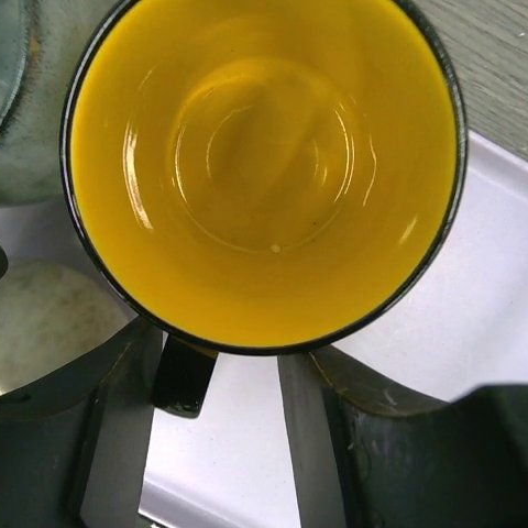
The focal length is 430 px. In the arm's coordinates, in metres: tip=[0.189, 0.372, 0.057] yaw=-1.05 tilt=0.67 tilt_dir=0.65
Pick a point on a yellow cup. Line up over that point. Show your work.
Yellow cup: pixel (264, 151)
Where the gripper would land: (218, 320)
Error right in the image ≈ 0.014 m
Error up in the image ≈ 0.057 m
Image right, in the arm's axes = (cos(yaw), sin(yaw)) = (cos(-1.05), sin(-1.05)) = (0.498, -0.867)
Image up, in the arm's axes = (-sin(yaw), cos(yaw)) = (0.867, 0.498)
Move = error right × image right + error up × image up = 0.014 × (0.498, -0.867) + 0.057 × (0.867, 0.498) = (0.056, 0.016) m
New position = tip + move = (0.189, 0.372) + (0.056, 0.016) = (0.245, 0.388) m
Distance to move = √(0.056² + 0.016²) = 0.058 m
Lined up before the move (within 0.02 m)? 0.058 ≥ 0.02, so no
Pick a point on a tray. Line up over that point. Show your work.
Tray: pixel (493, 312)
Where the gripper would land: (218, 320)
Error right in the image ≈ 0.113 m
Error up in the image ≈ -0.007 m
Image right, in the arm's axes = (cos(yaw), sin(yaw)) = (cos(-1.05), sin(-1.05)) = (0.498, -0.867)
Image up, in the arm's axes = (-sin(yaw), cos(yaw)) = (0.867, 0.498)
Move = error right × image right + error up × image up = 0.113 × (0.498, -0.867) + (-0.007) × (0.867, 0.498) = (0.050, -0.101) m
New position = tip + move = (0.189, 0.372) + (0.050, -0.101) = (0.239, 0.271) m
Distance to move = √(0.050² + (-0.101)²) = 0.113 m
Lined up before the move (within 0.02 m)? 0.113 ≥ 0.02, so no
